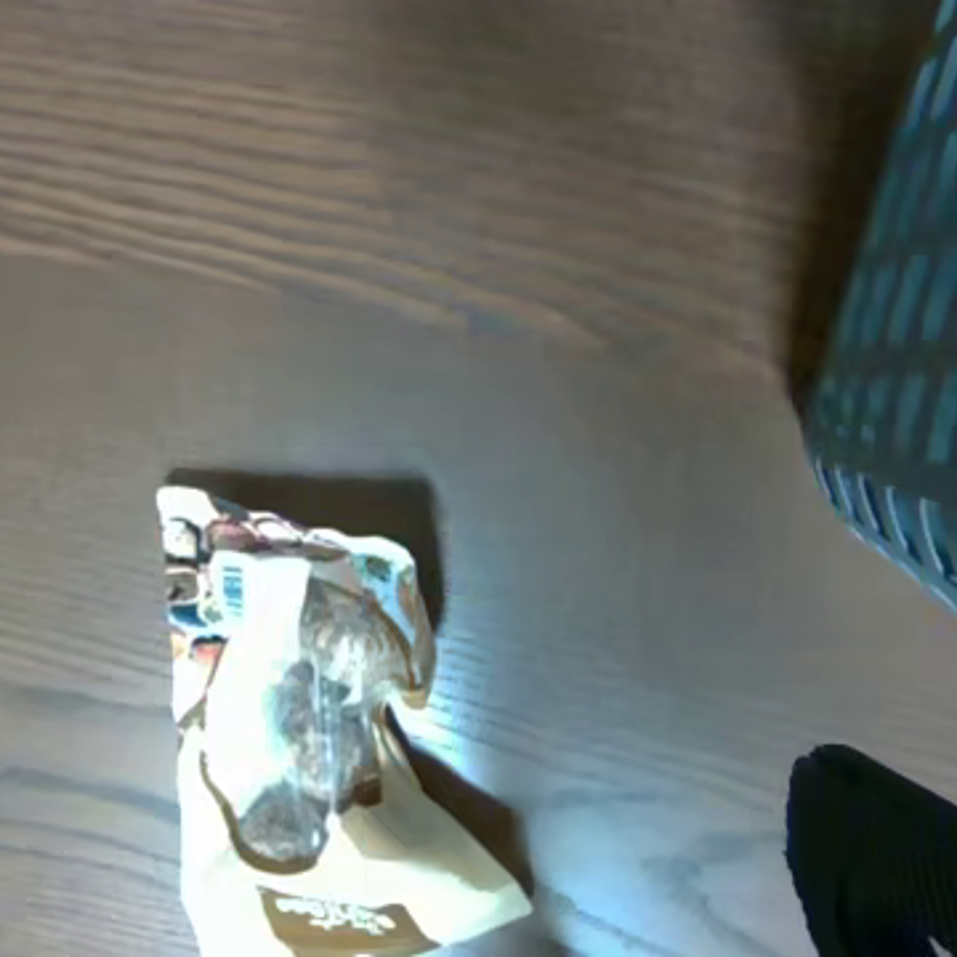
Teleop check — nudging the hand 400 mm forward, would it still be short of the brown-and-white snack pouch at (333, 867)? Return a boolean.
False
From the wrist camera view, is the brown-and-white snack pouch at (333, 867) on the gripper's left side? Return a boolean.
True
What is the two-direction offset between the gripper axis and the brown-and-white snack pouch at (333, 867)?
Left: 15 mm and down: 216 mm
